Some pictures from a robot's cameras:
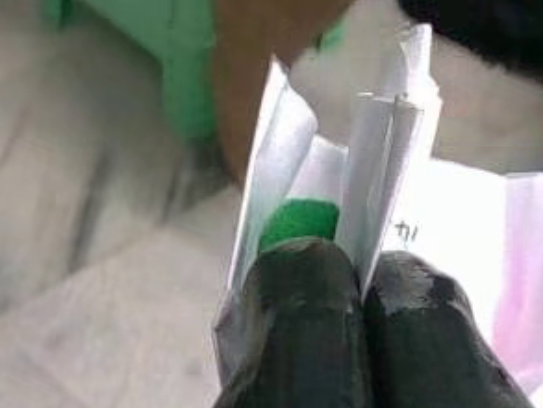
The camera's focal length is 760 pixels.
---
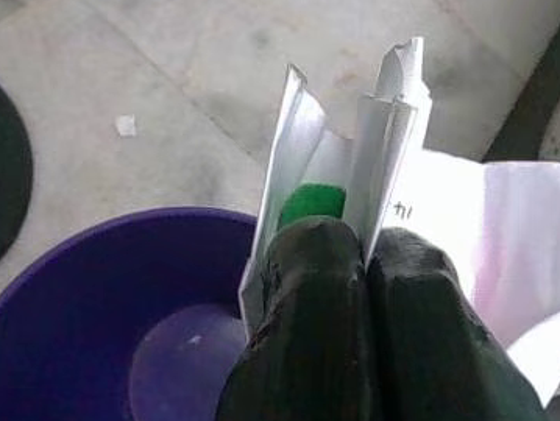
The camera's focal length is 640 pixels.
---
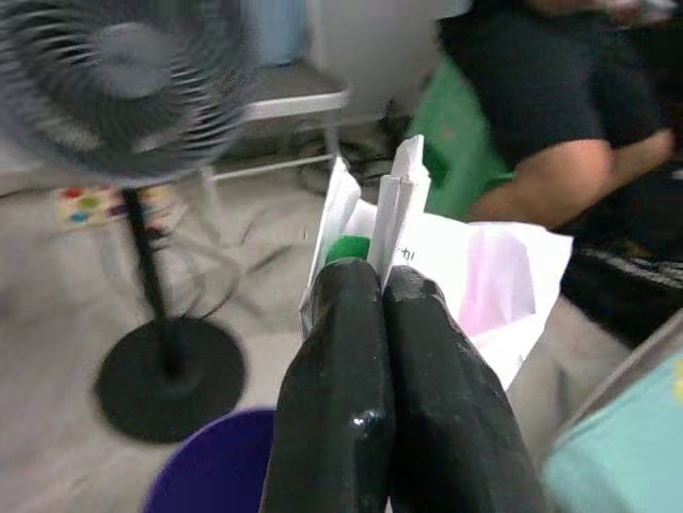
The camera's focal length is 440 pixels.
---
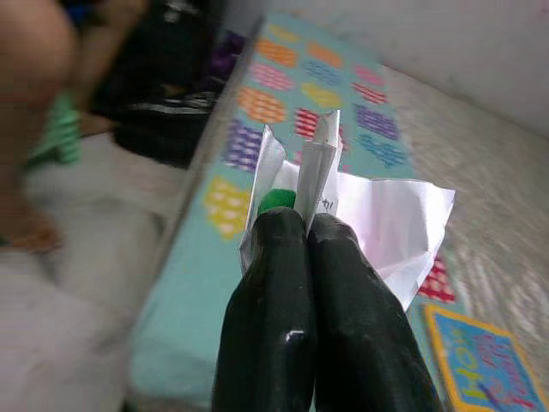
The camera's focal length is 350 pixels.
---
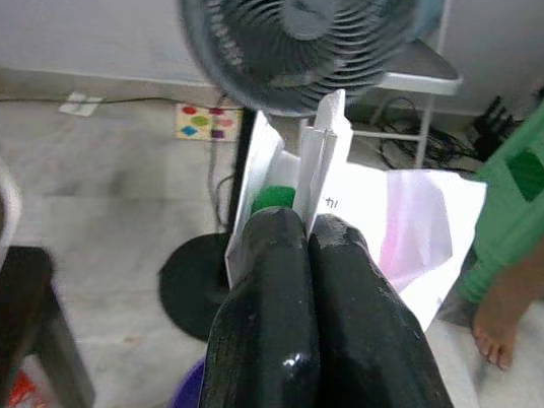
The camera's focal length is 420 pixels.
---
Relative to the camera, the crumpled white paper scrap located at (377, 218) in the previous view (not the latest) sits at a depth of 131 mm.
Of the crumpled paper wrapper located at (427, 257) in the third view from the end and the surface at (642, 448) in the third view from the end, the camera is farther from the surface at (642, 448) in the third view from the end.
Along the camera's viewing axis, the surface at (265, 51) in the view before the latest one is 1015 mm out.
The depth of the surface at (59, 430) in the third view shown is 806 mm.
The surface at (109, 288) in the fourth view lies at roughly 879 mm from the camera.
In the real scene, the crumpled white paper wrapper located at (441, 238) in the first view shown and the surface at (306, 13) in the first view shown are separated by 523 mm, point to point.
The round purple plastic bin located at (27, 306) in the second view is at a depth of 400 mm.
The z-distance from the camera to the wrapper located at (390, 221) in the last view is 123 mm.
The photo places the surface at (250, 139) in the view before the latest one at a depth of 687 mm.
